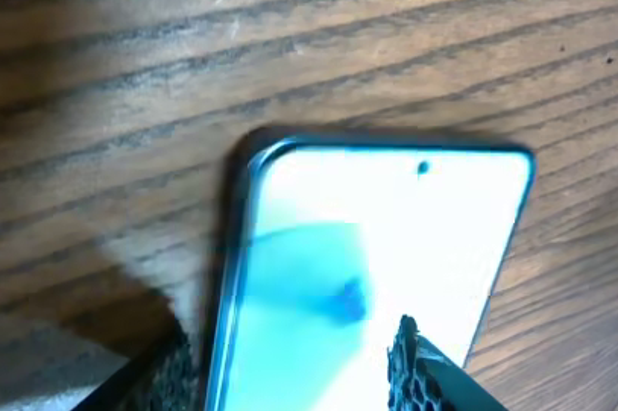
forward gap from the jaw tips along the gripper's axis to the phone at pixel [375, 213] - 0.5 in
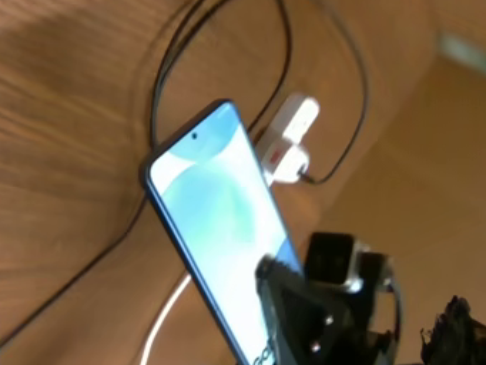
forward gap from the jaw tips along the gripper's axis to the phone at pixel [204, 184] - 5.8 in
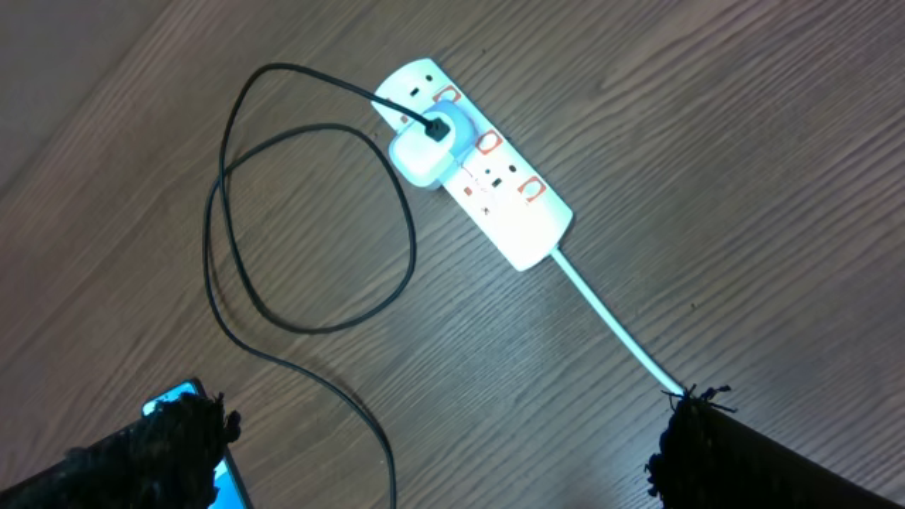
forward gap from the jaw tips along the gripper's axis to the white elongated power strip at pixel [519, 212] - 11.1 in
